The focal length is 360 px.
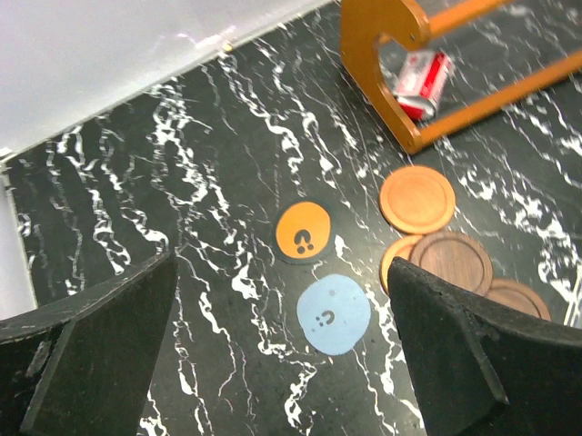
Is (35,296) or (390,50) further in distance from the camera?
(390,50)

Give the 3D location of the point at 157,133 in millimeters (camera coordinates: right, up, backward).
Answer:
(-186, 129, -523)

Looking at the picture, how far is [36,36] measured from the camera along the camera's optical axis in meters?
0.441

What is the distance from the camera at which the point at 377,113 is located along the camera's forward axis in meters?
0.481

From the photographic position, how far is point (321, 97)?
1.663 ft

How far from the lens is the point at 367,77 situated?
1.521ft

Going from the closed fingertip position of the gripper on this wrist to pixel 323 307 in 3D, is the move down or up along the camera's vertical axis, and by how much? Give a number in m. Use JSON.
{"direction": "down", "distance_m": 0.082}

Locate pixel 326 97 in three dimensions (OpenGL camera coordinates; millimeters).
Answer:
(60, 174, -506)

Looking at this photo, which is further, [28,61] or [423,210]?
[28,61]

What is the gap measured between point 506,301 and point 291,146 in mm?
316

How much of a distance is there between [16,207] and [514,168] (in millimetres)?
679

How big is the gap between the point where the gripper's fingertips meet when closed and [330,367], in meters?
0.286

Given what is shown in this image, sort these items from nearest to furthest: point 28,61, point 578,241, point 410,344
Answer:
1. point 410,344
2. point 578,241
3. point 28,61

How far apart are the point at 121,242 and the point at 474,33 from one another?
57.6cm

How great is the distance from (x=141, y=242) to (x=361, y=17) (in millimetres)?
384

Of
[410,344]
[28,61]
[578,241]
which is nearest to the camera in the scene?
[410,344]

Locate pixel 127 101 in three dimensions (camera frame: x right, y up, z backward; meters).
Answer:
(-0.244, 0.185, -0.551)

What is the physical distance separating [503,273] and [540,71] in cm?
26.6

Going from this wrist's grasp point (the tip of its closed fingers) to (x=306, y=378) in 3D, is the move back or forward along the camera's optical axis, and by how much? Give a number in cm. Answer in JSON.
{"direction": "forward", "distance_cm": 24.2}

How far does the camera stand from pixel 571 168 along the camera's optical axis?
0.427m

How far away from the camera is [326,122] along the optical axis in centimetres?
49.3

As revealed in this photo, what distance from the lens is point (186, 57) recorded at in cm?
55.4

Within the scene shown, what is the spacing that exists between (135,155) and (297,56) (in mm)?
282

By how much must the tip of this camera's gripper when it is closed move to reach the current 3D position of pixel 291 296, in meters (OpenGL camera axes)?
(0.010, -0.071, -0.273)

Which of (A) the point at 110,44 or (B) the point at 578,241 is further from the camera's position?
(A) the point at 110,44

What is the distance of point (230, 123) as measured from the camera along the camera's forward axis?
1.682ft

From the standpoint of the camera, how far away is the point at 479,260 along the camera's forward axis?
393mm
